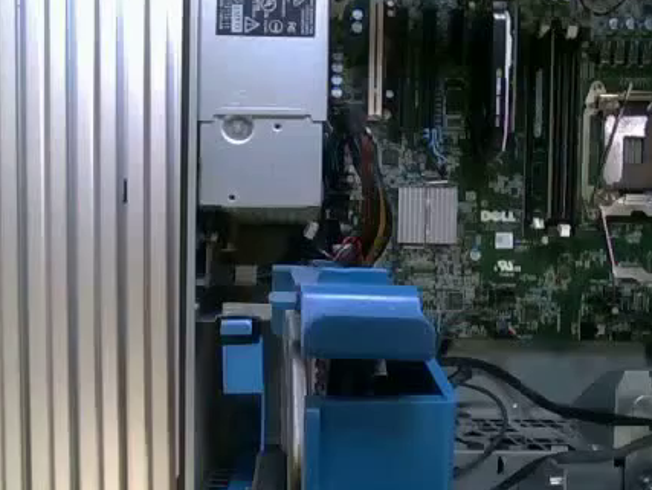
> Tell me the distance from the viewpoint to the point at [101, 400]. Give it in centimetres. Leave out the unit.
46
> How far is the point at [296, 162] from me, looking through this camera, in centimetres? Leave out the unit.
31
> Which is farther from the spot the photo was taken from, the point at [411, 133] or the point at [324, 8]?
point at [411, 133]
